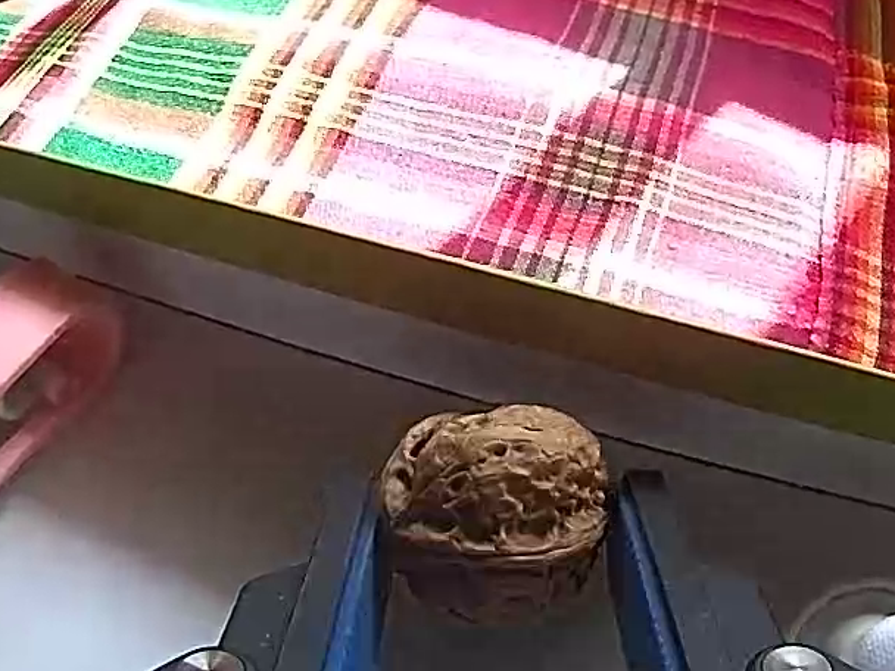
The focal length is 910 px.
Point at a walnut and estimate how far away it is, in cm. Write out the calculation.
Location: (492, 503)
Edges: (383, 514), (605, 514)
Size in pixels = 605 - 383 = 222 px
Real size ~ 2.7 cm
Depth = focal length * real size / size in pixels = 910 * 2.7 / 222 = 11.1 cm
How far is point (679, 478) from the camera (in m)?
0.135
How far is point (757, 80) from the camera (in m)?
0.193
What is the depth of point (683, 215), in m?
0.168
